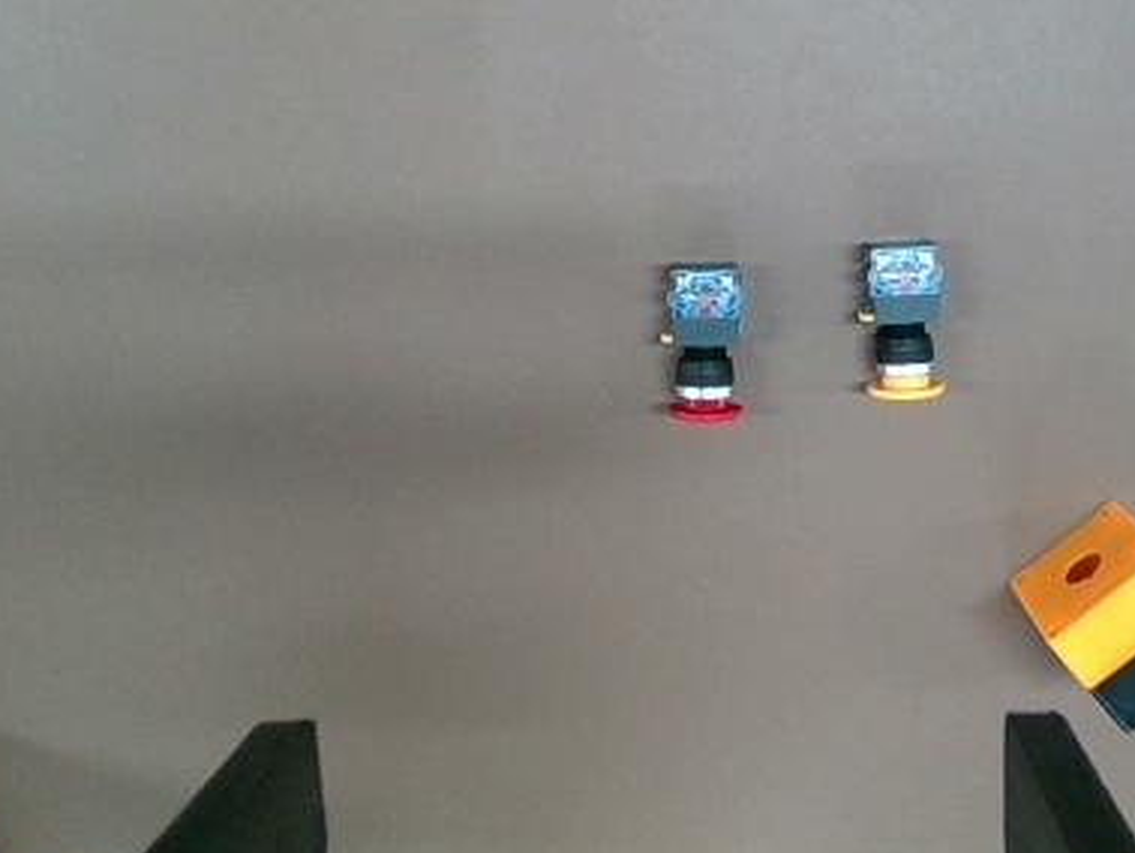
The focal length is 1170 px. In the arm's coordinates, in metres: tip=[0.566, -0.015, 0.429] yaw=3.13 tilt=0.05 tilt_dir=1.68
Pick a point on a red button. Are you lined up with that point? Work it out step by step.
Red button: pixel (707, 337)
Going straight down, the gripper lands at: (703, 301)
Error right in the picture ≈ 0.001 m
Error up in the picture ≈ -0.018 m
Picture right, in the arm's axes = (cos(yaw), sin(yaw)) = (cos(3.13), sin(3.13)) = (-1.000, 0.012)
Picture up, in the arm's axes = (-sin(yaw), cos(yaw)) = (-0.012, -1.000)
Move = error right × picture right + error up × picture up = 0.001 × (-1.000, 0.012) + (-0.018) × (-0.012, -1.000) = (-0.001, 0.018) m
Goal = tip + move = (0.566, -0.015) + (-0.001, 0.018) = (0.565, 0.003) m
Length of the move = √((-0.001)² + 0.018²) = 0.018 m
Lined up (within 0.02 m)? 0.018 < 0.02, so yes
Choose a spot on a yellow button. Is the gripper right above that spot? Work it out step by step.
Yellow button: pixel (905, 325)
Going straight down, the gripper lands at: (703, 301)
Error right in the picture ≈ 0.098 m
Error up in the picture ≈ -0.015 m
Picture right, in the arm's axes = (cos(yaw), sin(yaw)) = (cos(3.13), sin(3.13)) = (-1.000, 0.012)
Picture up, in the arm's axes = (-sin(yaw), cos(yaw)) = (-0.012, -1.000)
Move = error right × picture right + error up × picture up = 0.098 × (-1.000, 0.012) + (-0.015) × (-0.012, -1.000) = (-0.098, 0.016) m
Goal = tip + move = (0.566, -0.015) + (-0.098, 0.016) = (0.468, 0.001) m
Length of the move = √((-0.098)² + 0.016²) = 0.099 m
Lined up (within 0.02 m)? 0.099 ≥ 0.02, so no
